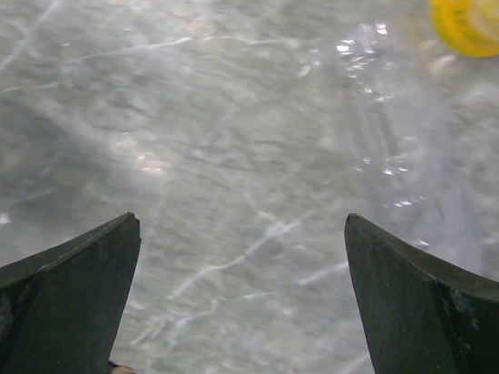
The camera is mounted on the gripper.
Measured from the fingertips, the yellow juice bottle at (483, 0) is 16.0 centimeters away.
